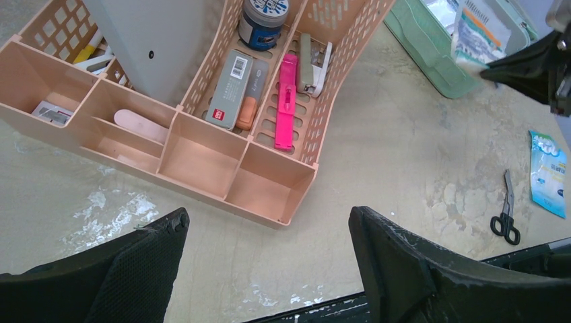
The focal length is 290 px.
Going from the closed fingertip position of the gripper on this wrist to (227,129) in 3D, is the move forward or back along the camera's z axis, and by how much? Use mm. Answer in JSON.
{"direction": "forward", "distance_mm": 194}

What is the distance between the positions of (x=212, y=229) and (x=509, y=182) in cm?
55.3

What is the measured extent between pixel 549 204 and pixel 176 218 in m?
0.71

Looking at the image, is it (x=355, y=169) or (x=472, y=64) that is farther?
(x=355, y=169)

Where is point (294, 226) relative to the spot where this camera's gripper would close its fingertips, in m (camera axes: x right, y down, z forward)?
(0.014, 0.059, 0.243)

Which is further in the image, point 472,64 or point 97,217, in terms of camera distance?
point 472,64

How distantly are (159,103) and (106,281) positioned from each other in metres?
0.25

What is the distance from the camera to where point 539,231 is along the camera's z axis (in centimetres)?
53.5

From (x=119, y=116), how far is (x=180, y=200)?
117 mm

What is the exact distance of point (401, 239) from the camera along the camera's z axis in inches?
3.98

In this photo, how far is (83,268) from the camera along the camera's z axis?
7.5cm

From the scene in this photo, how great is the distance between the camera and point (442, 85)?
21.88 inches

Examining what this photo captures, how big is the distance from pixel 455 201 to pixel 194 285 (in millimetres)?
434

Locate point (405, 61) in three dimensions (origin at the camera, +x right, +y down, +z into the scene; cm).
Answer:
(22.8, -20.3, 56.8)

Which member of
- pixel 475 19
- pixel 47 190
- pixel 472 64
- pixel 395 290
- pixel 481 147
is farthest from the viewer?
pixel 481 147

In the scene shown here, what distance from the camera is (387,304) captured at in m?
0.11

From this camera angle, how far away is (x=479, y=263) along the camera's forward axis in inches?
3.15

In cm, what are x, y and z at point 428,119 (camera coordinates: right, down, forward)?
(25.9, -8.4, 53.7)

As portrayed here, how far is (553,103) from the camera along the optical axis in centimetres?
28.4

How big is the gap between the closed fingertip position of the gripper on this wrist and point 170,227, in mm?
50

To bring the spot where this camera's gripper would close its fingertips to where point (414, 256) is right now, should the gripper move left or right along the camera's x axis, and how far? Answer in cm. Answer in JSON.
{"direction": "right", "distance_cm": 4.5}

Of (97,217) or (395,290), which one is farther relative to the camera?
(97,217)

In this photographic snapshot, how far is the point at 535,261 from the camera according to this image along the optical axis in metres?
0.49

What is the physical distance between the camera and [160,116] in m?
0.32

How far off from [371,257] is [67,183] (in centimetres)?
34.8

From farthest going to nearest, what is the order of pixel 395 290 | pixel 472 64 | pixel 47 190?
pixel 472 64 > pixel 47 190 > pixel 395 290

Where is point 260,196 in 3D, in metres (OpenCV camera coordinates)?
(-0.039, 0.042, 0.385)
